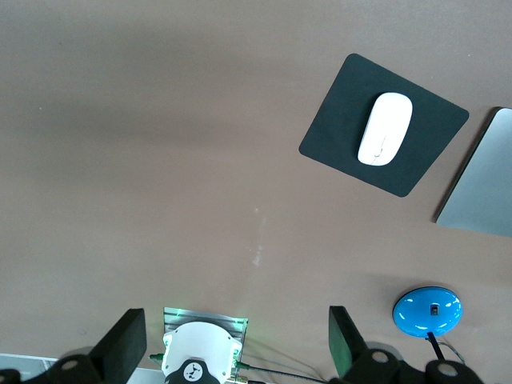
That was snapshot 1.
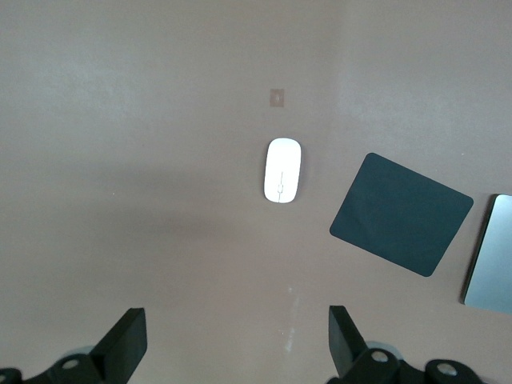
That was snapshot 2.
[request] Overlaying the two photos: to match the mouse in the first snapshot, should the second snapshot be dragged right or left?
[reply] right
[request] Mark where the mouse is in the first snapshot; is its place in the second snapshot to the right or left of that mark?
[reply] left
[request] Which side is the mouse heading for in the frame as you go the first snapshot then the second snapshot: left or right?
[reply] left
